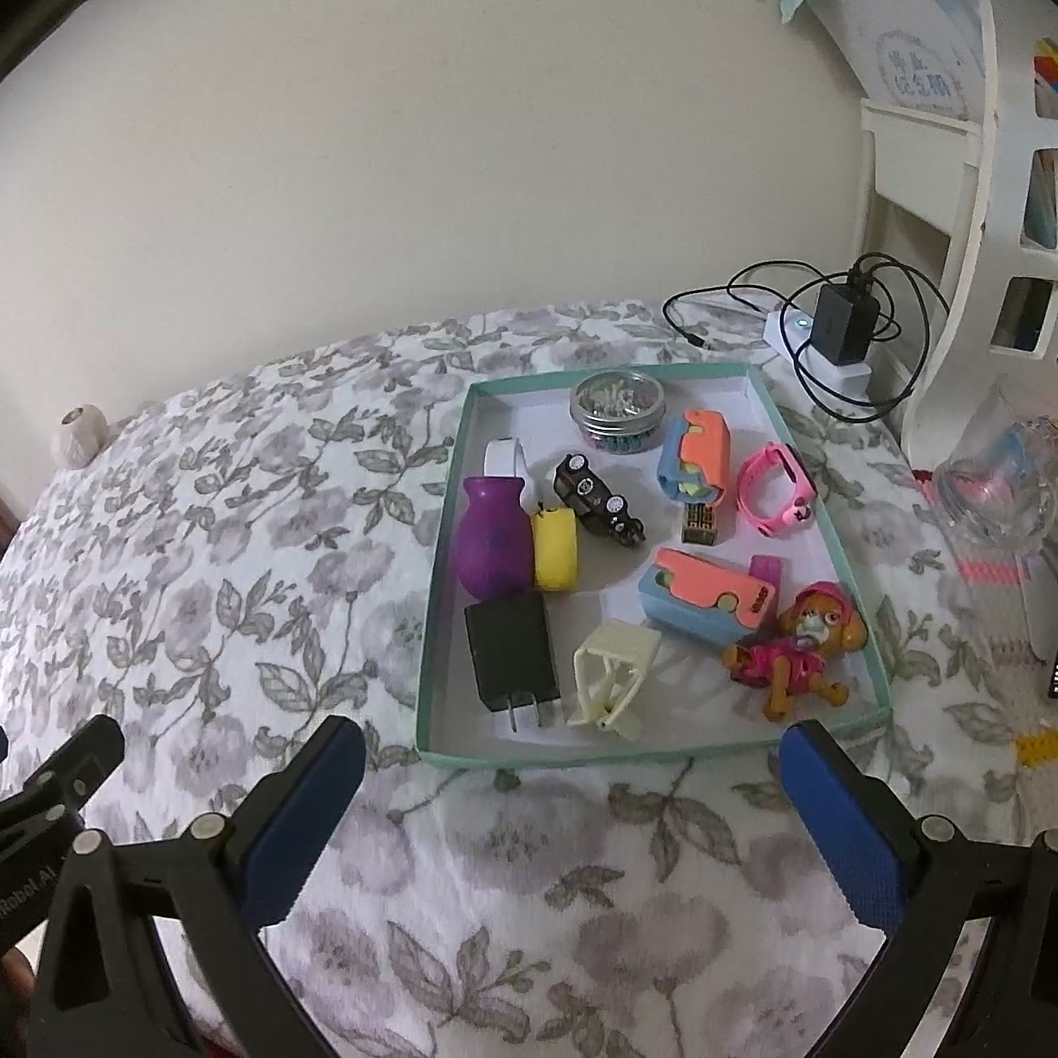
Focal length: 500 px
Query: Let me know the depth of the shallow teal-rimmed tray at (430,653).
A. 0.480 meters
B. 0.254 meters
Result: B. 0.254 meters
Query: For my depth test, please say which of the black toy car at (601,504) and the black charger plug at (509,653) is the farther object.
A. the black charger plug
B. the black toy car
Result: B. the black toy car
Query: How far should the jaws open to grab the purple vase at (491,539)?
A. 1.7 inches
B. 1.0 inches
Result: A. 1.7 inches
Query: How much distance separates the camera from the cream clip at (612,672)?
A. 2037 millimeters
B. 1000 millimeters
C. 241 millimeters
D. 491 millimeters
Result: C. 241 millimeters
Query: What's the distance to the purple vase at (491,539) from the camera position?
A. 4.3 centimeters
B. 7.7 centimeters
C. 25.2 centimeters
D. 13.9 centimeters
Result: C. 25.2 centimeters
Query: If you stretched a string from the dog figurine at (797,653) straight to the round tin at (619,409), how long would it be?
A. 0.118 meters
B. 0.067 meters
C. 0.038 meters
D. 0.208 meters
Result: D. 0.208 meters
